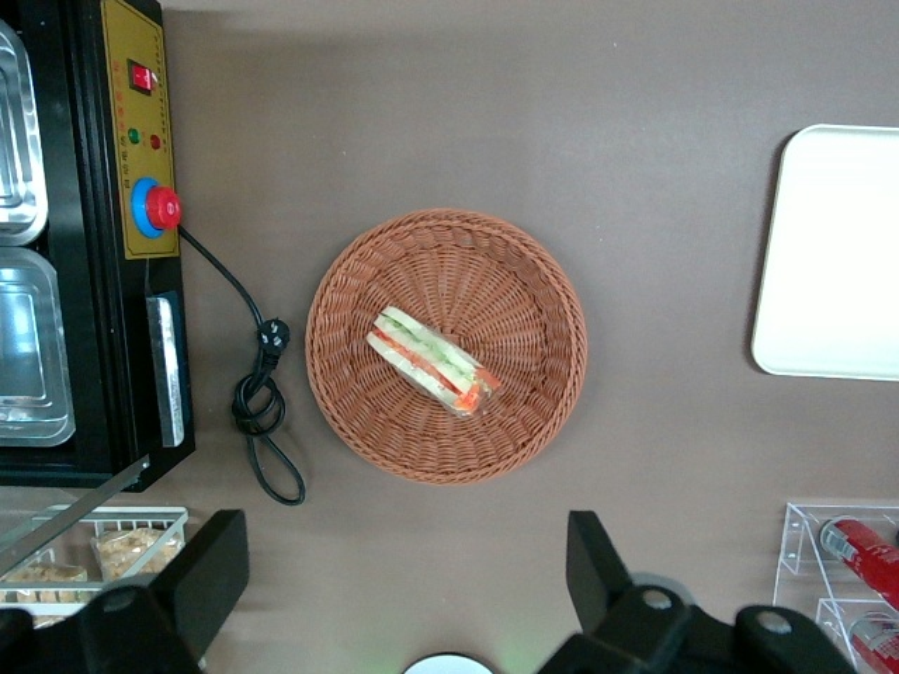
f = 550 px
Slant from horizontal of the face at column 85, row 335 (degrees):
3°
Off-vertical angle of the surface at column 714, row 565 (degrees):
90°
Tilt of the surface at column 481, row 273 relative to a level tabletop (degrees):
2°
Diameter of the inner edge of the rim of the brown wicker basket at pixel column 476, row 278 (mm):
274 mm
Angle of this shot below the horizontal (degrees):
79°
